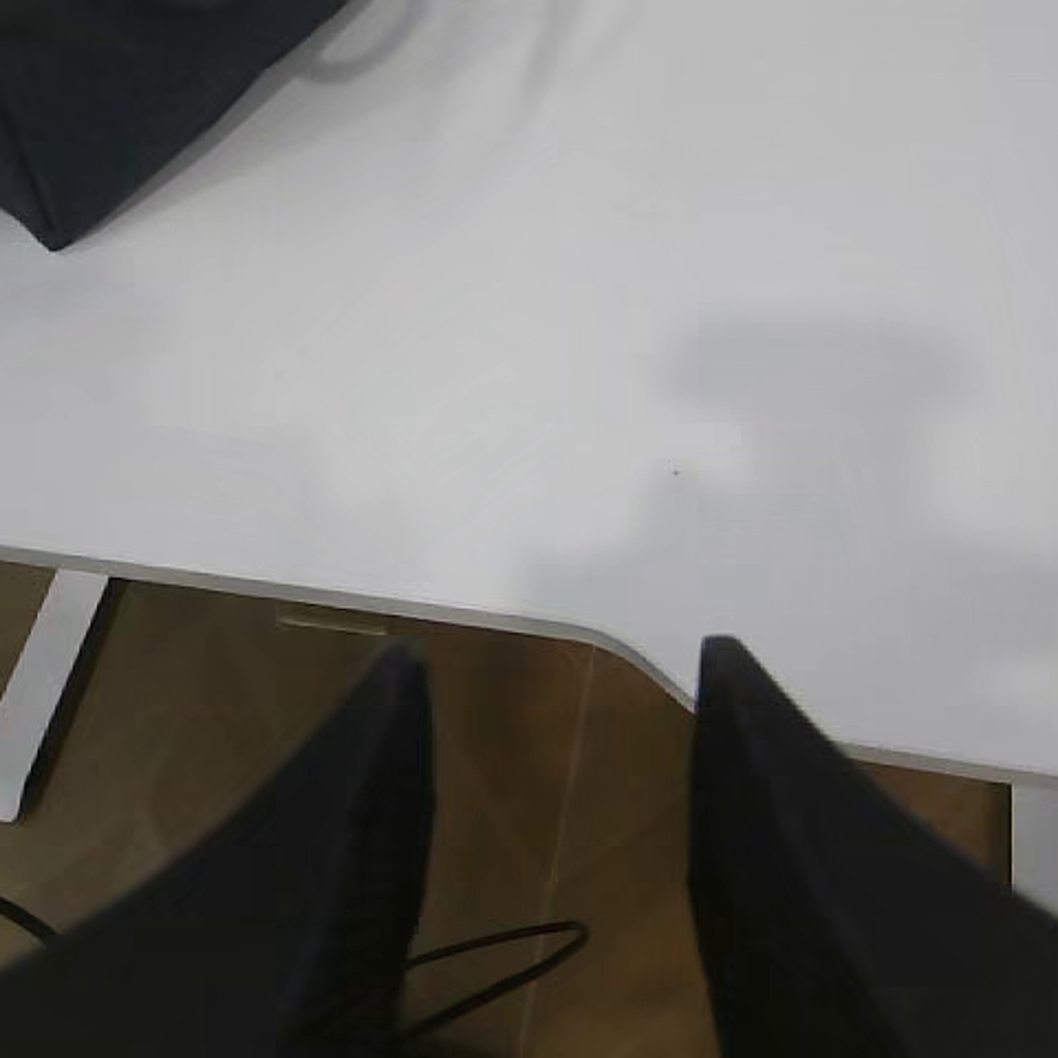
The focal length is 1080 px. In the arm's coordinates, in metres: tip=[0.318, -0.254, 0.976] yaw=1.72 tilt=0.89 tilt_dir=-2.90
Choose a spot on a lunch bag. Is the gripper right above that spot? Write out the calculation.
Lunch bag: at (71, 91)
Where the gripper would land: (652, 986)
Error right in the picture ≈ -0.189 m
Error up in the picture ≈ 0.280 m
Picture right, in the arm's axes = (cos(yaw), sin(yaw)) = (cos(1.72), sin(1.72)) = (-0.149, 0.989)
Picture up, in the arm's axes = (-sin(yaw), cos(yaw)) = (-0.989, -0.149)
Move = error right × picture right + error up × picture up = -0.189 × (-0.149, 0.989) + 0.280 × (-0.989, -0.149) = (-0.249, -0.229) m
Target = tip + move = (0.318, -0.254) + (-0.249, -0.229) = (0.069, -0.483) m
Distance to move = √((-0.249)² + (-0.229)²) = 0.338 m
Lined up (within 0.02 m)? 0.338 ≥ 0.02, so no
